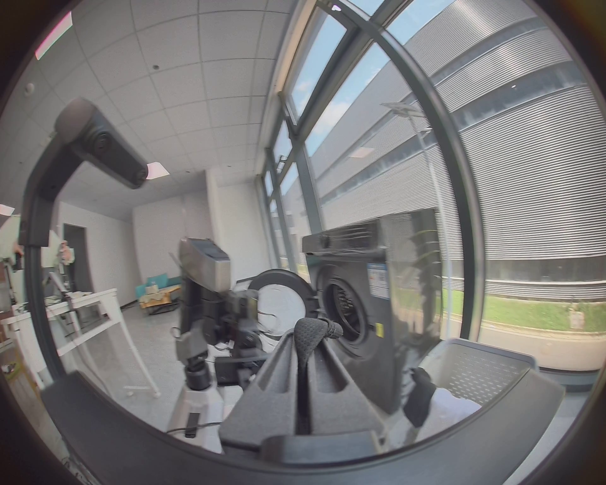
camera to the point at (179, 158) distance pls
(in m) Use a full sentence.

Along the camera's viewing axis, the point at (179, 158) is 2.65m out.

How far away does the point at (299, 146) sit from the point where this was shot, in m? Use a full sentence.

The point at (299, 146) is at a depth of 1.84m.

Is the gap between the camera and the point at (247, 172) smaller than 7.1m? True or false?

True.

